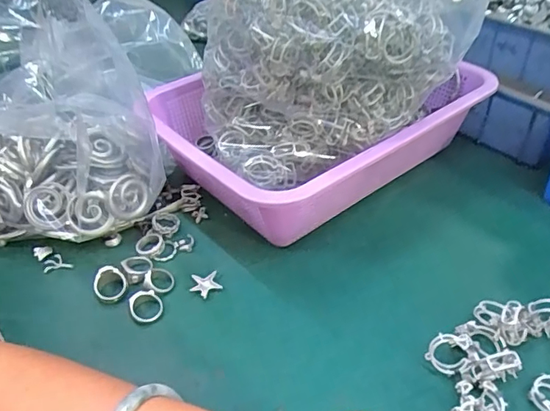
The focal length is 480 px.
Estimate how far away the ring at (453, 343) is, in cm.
30.8
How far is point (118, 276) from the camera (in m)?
0.357
